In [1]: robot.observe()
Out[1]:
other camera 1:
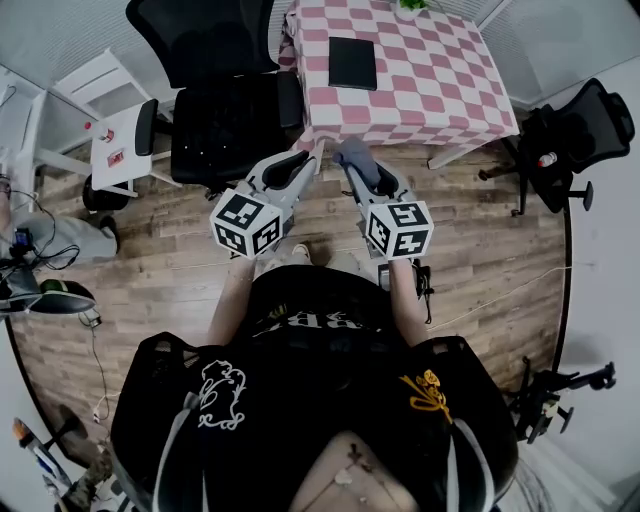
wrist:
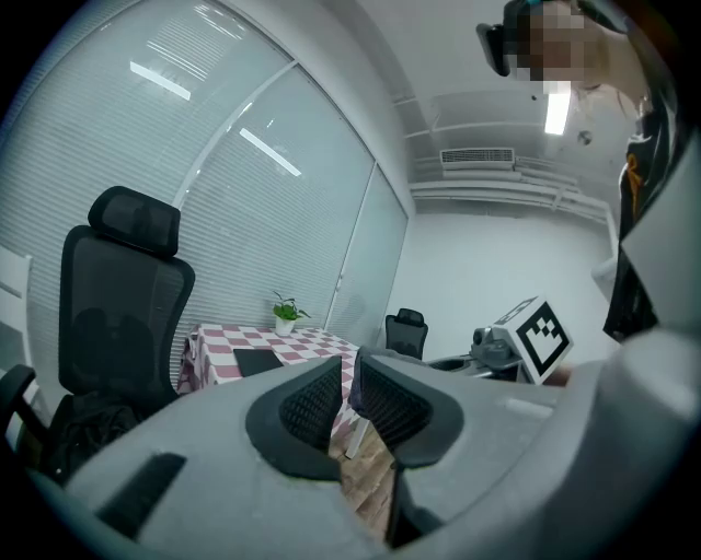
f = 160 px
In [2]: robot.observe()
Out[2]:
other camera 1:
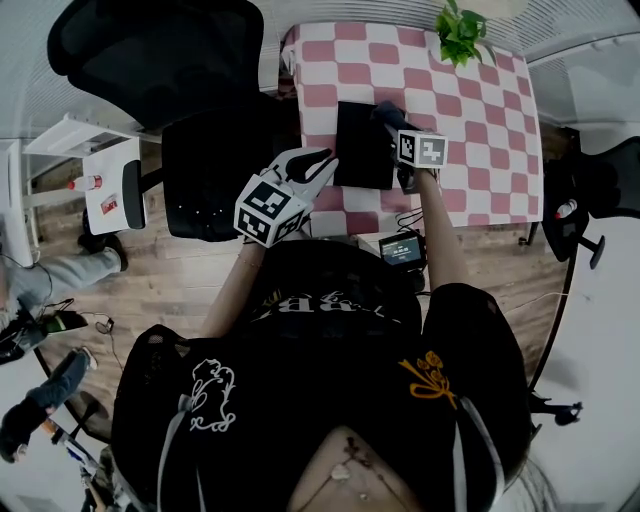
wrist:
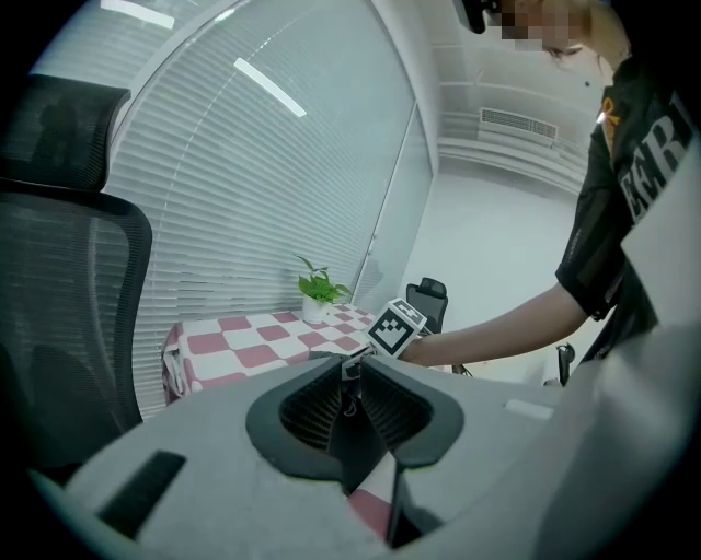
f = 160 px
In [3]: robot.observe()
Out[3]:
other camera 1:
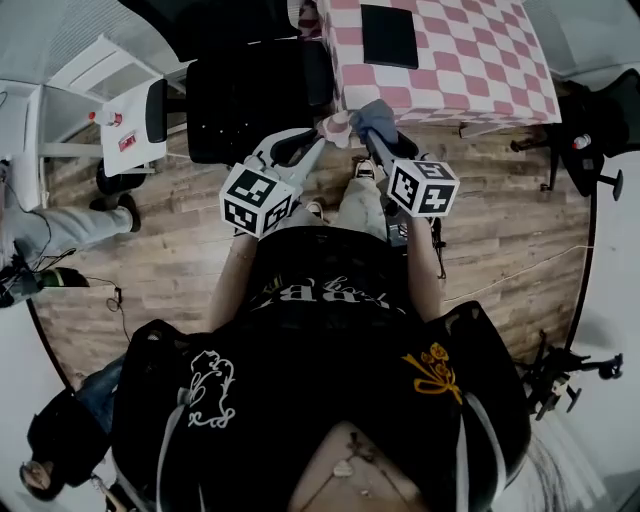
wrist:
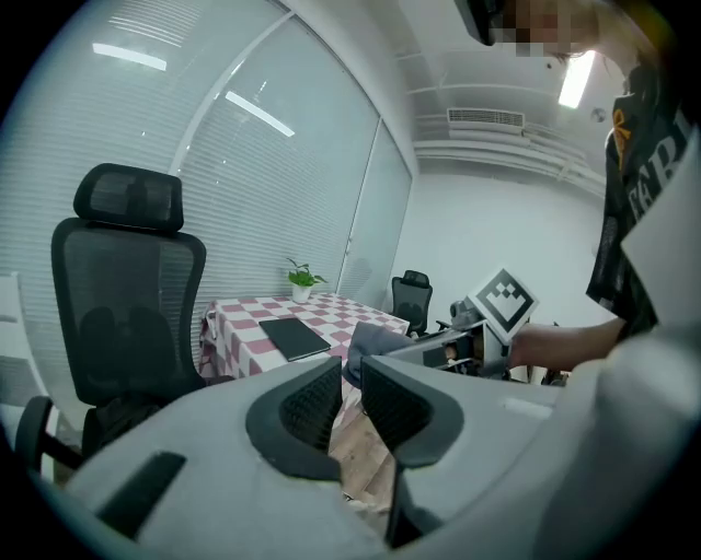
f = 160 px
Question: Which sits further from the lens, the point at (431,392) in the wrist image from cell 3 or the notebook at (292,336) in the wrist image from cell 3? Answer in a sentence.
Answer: Of the notebook at (292,336) in the wrist image from cell 3 and the point at (431,392) in the wrist image from cell 3, the one sitting further away is the notebook at (292,336) in the wrist image from cell 3.

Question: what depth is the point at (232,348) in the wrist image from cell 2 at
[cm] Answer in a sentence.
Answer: The camera sees the point at (232,348) in the wrist image from cell 2 at a depth of 31 centimetres.

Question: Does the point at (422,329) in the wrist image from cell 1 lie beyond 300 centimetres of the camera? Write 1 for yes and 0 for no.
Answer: 0

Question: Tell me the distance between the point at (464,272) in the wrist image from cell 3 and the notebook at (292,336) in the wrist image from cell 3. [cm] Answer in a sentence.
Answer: The point at (464,272) in the wrist image from cell 3 and the notebook at (292,336) in the wrist image from cell 3 sit about 212 centimetres from each other.

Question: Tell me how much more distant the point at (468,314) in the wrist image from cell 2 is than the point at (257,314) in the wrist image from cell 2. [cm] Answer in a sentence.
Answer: The point at (468,314) in the wrist image from cell 2 is more remote from the camera than the point at (257,314) in the wrist image from cell 2 by 114 centimetres.

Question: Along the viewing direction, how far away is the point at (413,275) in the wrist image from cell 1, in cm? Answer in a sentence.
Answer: The camera is separated from the point at (413,275) in the wrist image from cell 1 by 215 centimetres.

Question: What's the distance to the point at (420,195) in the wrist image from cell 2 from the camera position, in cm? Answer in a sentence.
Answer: The point at (420,195) in the wrist image from cell 2 is at a depth of 159 centimetres.

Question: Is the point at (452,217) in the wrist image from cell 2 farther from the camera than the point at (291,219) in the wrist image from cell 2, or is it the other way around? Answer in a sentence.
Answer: Between the point at (452,217) in the wrist image from cell 2 and the point at (291,219) in the wrist image from cell 2, the more distant from the lens is the point at (452,217) in the wrist image from cell 2.

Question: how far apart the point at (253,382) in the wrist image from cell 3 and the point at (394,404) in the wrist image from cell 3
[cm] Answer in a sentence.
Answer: The segment joining the point at (253,382) in the wrist image from cell 3 and the point at (394,404) in the wrist image from cell 3 has a length of 7 centimetres.

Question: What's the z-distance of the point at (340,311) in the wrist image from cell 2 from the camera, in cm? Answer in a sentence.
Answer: The point at (340,311) in the wrist image from cell 2 lies at roughly 79 centimetres from the camera.

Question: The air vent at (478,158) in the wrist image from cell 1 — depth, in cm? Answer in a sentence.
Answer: The air vent at (478,158) in the wrist image from cell 1 appears at a camera distance of 141 centimetres.

